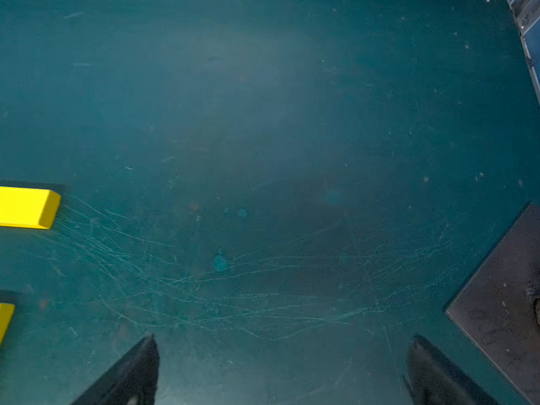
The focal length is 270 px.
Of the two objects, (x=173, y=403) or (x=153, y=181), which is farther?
(x=153, y=181)

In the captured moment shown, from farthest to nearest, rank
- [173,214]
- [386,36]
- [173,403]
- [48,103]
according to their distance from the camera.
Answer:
[386,36]
[48,103]
[173,214]
[173,403]

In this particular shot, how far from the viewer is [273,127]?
0.290m

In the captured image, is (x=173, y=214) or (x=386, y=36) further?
(x=386, y=36)

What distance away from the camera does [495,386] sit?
20.8 centimetres

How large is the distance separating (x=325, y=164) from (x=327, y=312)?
13.1 centimetres

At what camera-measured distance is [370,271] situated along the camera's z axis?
0.784 ft

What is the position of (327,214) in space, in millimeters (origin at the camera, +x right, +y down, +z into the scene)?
(54, 10, 258)

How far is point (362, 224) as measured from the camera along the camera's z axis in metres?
0.254

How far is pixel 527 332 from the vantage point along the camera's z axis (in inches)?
8.75

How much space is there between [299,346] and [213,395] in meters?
0.072

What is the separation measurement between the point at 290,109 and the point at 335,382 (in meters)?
0.243

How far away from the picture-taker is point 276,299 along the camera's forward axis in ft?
0.750

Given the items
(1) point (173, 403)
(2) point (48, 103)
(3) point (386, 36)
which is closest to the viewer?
(1) point (173, 403)

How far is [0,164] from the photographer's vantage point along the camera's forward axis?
0.875 ft

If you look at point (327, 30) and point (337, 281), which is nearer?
point (337, 281)

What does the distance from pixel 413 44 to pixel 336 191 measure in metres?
0.220

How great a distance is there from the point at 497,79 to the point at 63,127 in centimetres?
48.9

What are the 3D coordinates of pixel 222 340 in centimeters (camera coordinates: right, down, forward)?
(-3.8, 10.2, 21.7)

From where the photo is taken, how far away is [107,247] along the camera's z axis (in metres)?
0.241

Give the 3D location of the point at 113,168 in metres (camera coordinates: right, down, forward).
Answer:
(-0.150, -0.030, 0.268)

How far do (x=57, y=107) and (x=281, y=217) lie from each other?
0.845 feet

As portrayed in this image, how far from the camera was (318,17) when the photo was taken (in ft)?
1.152
